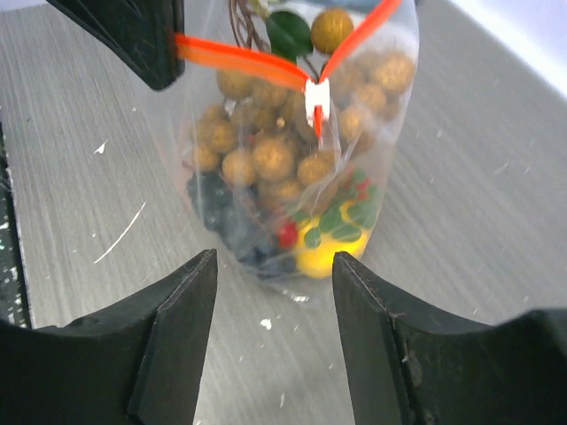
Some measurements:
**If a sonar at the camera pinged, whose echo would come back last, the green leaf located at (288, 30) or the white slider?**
The green leaf.

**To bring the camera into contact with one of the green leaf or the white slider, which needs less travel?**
The white slider.

